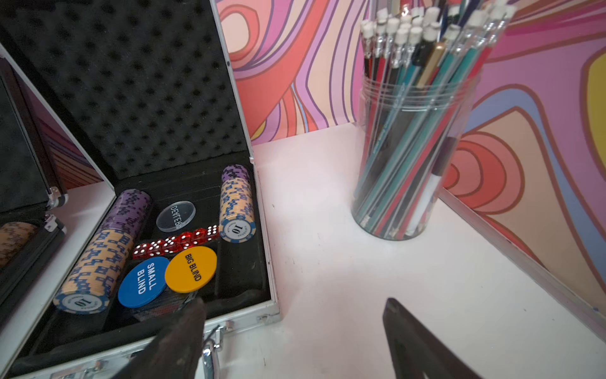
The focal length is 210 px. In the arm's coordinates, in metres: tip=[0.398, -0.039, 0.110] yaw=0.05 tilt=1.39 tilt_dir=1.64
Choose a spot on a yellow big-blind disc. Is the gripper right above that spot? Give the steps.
Yellow big-blind disc: pixel (192, 267)
Going straight down, the gripper lands: below the image
Offset right in the image ≈ -0.116 m
Offset up in the image ≈ 0.085 m
Image right, in the arm's axes = (cos(yaw), sin(yaw)) = (cos(0.05), sin(0.05)) = (0.999, 0.050)
Image up, in the arm's axes = (-sin(yaw), cos(yaw)) = (-0.050, 0.999)
Move = offset right * image right + offset up * image up = -0.116 * (0.999, 0.050) + 0.085 * (-0.050, 0.999) = (-0.120, 0.079) m
Goal = tip + move = (0.398, -0.039) + (-0.120, 0.079) = (0.278, 0.040) m
Distance to move = sqrt((-0.120)^2 + 0.079^2) = 0.144 m
Lined up (within 0.02 m)? 0.144 >= 0.02, so no
